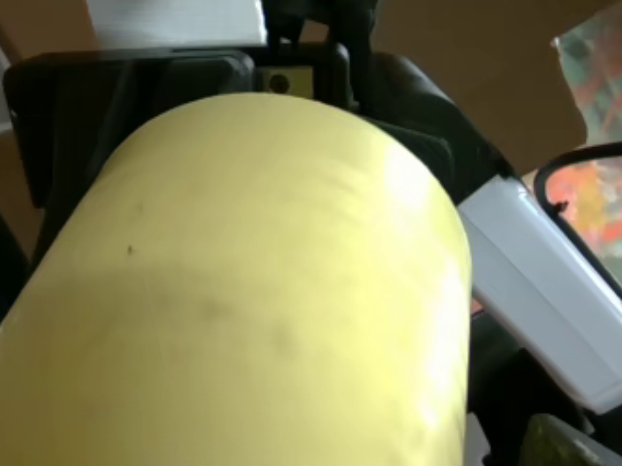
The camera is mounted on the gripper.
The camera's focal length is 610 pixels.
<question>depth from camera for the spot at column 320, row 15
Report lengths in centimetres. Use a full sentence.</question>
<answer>From the lens, the spot at column 320, row 15 is about 23.5cm away.</answer>
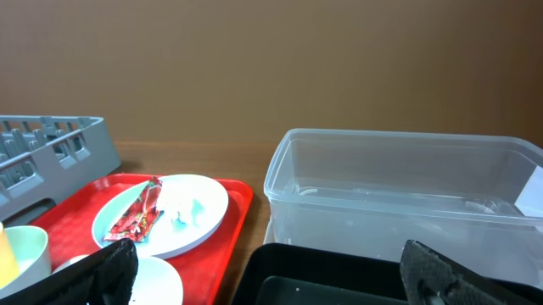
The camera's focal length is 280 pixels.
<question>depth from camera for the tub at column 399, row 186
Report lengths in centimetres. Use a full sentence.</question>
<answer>From the lens, the tub at column 399, row 186 is about 42.5cm away.</answer>
